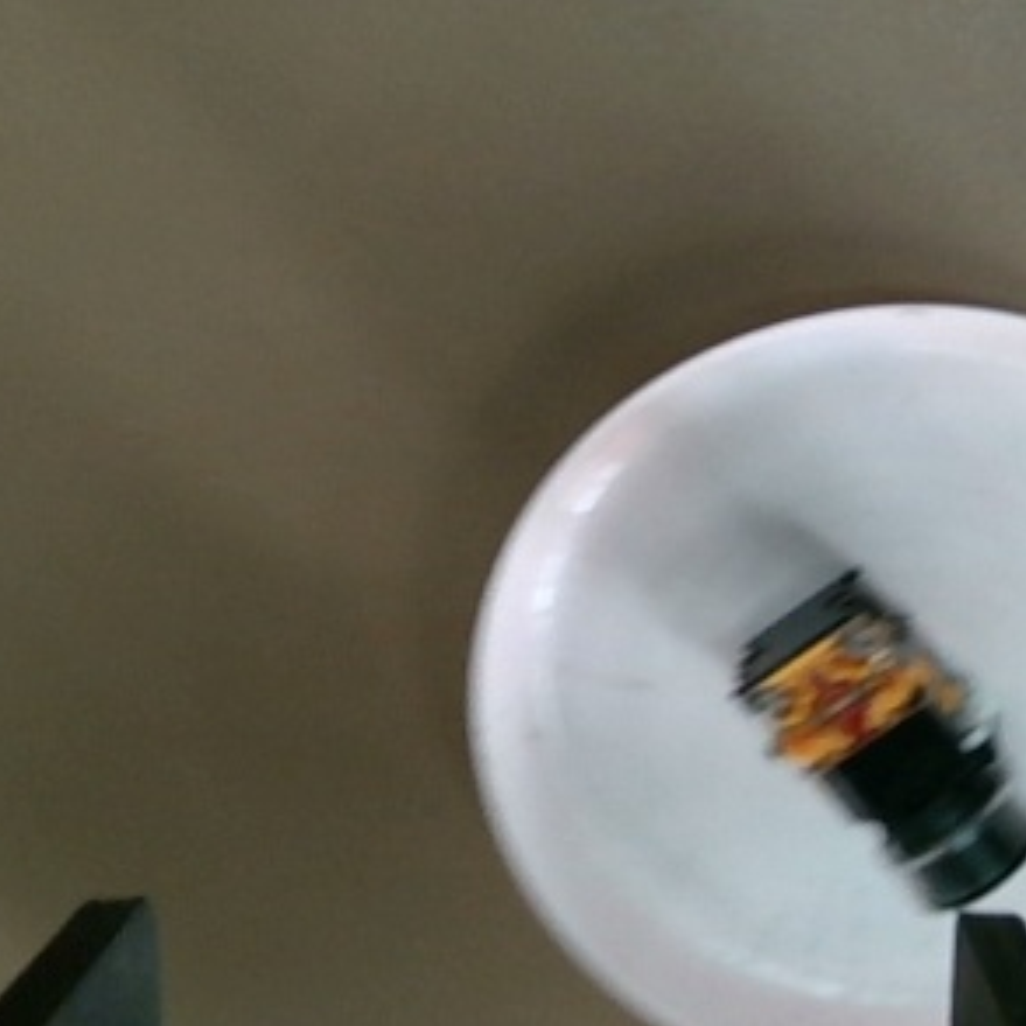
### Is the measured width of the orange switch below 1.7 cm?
No.

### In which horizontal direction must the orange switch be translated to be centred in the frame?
Left.

